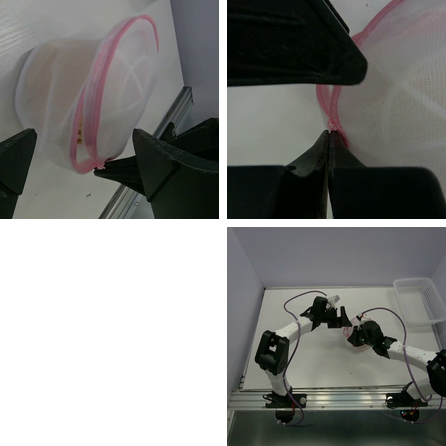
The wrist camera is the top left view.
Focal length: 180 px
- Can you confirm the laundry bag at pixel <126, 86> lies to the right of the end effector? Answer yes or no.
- Yes.
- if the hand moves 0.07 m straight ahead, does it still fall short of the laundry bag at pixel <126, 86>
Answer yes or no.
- No.
